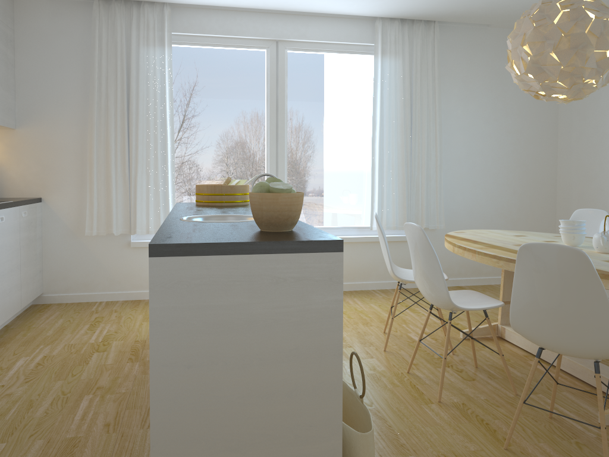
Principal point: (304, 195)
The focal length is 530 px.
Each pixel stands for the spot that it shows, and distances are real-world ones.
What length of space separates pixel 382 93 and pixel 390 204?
3.64 feet

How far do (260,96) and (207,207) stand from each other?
2074 millimetres

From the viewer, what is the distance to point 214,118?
5046mm

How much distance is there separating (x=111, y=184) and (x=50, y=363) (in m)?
1.86

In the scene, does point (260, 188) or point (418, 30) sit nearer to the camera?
point (260, 188)

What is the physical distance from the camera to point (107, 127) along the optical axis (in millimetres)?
4690

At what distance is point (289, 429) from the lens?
1.67 m

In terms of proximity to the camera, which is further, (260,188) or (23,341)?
(23,341)

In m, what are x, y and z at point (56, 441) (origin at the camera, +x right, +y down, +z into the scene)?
(-1.07, 1.07, 2.28)

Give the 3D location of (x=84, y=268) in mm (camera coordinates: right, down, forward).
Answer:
(-1990, 659, 4766)

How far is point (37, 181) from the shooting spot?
4.66 m

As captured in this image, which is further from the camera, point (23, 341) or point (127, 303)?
point (127, 303)

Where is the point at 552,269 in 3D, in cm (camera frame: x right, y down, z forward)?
(95, 28, 200)

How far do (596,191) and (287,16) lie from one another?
3.46 meters

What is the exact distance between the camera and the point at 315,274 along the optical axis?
167cm

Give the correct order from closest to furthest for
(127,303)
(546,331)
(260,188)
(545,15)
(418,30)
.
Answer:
(260,188) < (546,331) < (545,15) < (127,303) < (418,30)

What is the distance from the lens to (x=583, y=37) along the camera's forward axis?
279 centimetres

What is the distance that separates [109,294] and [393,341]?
2.66 meters

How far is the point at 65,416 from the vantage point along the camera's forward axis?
2512 millimetres

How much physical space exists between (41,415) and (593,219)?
395 cm

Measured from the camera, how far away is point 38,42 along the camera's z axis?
4.62 meters

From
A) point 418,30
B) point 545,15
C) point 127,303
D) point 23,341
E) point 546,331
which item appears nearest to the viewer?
point 546,331

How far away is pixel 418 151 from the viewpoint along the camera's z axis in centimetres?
530
